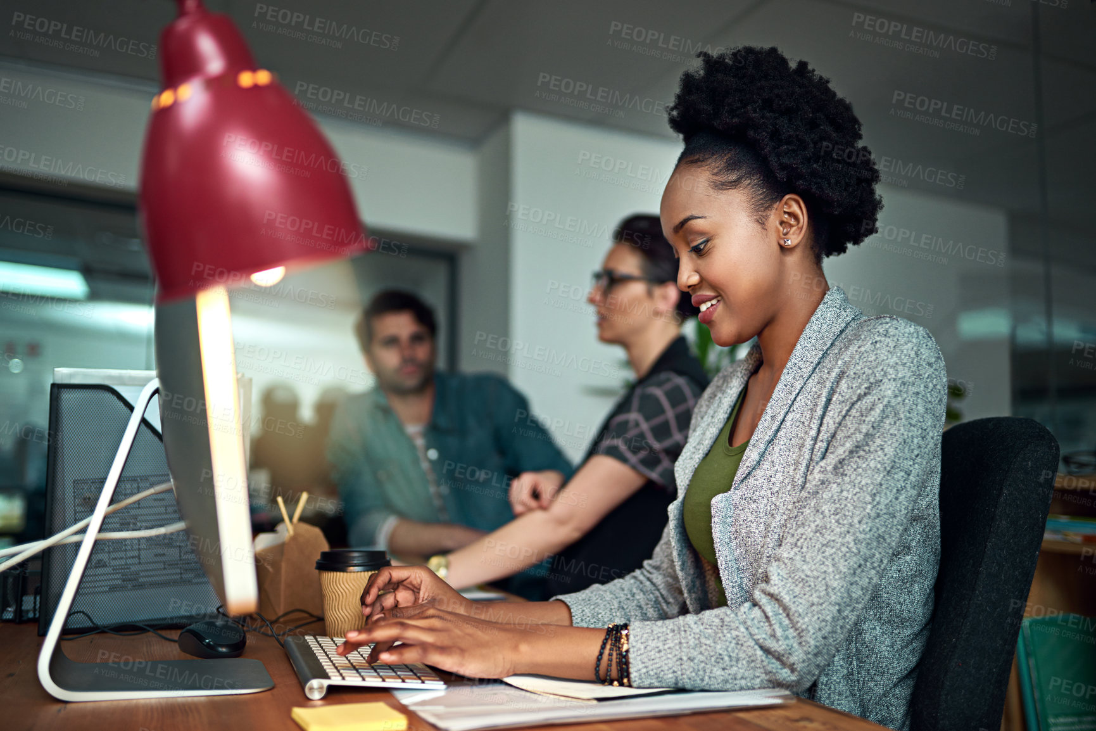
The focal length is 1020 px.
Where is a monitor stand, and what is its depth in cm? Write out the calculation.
Pixel: (124, 666)
Edge pixels: (142, 391), (151, 696)
Apparent size = √((151 - 142)² + (696 - 391)²) = 305 px
Real size ≈ 30.0 cm
Depth = focal length · real size / apparent size = 1020 · 30.0 / 305 = 100.3 cm
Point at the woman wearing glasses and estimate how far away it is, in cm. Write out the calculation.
Pixel: (617, 446)
Edge pixels: (545, 594), (656, 216)
Apparent size = √((656 - 545)² + (594 - 216)²) = 394 px
Real size ≈ 66.1 cm
Depth = focal length · real size / apparent size = 1020 · 66.1 / 394 = 171.1 cm
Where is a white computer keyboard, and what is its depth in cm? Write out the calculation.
Pixel: (350, 667)
Edge pixels: (286, 652), (444, 685)
Apparent size = √((444 - 286)² + (685 - 652)²) = 161 px
Real size ≈ 15.9 cm
Depth = focal length · real size / apparent size = 1020 · 15.9 / 161 = 100.7 cm
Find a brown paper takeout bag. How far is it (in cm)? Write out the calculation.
Pixel: (290, 573)
Edge pixels: (283, 621), (305, 523)
Apparent size = √((305 - 283)² + (621 - 523)²) = 100 px
Real size ≈ 13.2 cm
Depth = focal length · real size / apparent size = 1020 · 13.2 / 100 = 134.6 cm
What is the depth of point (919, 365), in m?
1.041
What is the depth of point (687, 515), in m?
1.293
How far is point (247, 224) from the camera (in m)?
0.719
